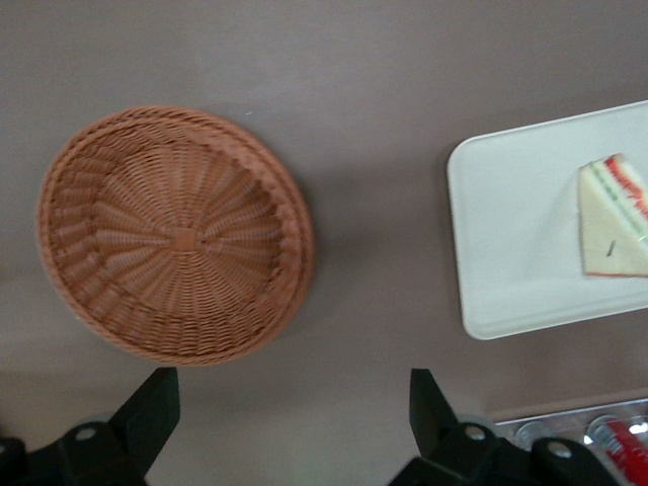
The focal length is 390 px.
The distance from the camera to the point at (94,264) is 45.8cm.
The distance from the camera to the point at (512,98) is 43.5cm.
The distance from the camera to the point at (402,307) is 51.4cm.
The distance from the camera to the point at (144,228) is 45.4cm.
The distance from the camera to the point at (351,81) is 42.4cm.
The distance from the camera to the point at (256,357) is 53.1cm.
